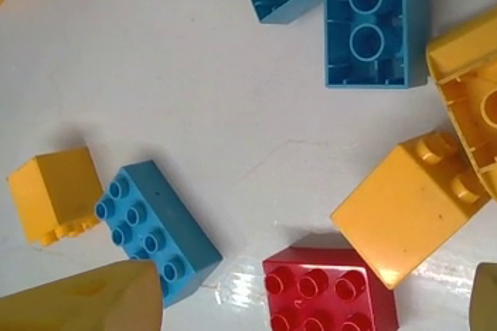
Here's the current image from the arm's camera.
Splitting the photo down the middle, which half would be safe to throw away if the hollow yellow brick near <422, 193> is needed, left or right? left
Were the hollow yellow brick near <422, 193> exchanged with an item placed at the very middle of the picture, in which direction, right or left, would the item be carried? right
